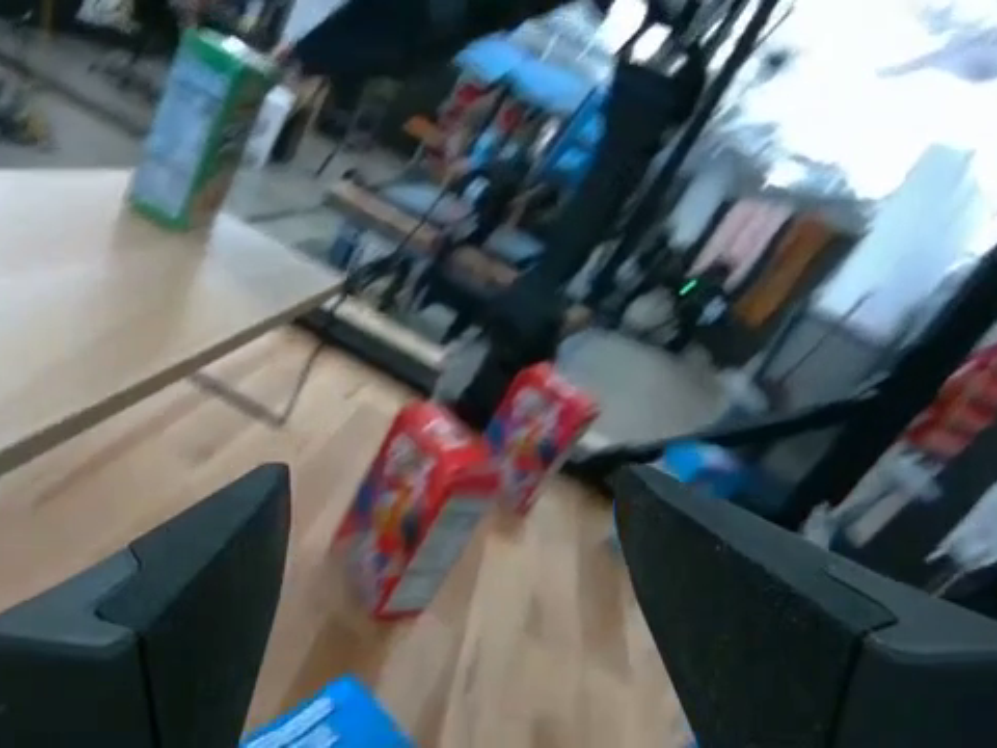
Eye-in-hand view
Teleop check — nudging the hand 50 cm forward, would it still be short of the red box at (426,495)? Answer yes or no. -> No.
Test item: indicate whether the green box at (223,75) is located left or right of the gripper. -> left
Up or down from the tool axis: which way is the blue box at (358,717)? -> down
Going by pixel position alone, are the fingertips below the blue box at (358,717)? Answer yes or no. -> No.
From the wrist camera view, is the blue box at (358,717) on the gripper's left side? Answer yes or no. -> Yes.
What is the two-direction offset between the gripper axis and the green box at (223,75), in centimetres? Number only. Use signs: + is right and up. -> [-12, 9]
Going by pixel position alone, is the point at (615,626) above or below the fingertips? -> Below.
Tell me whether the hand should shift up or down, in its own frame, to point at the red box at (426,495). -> down
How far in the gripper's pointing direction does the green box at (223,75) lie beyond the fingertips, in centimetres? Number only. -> 36
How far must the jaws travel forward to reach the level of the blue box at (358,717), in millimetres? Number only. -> 63
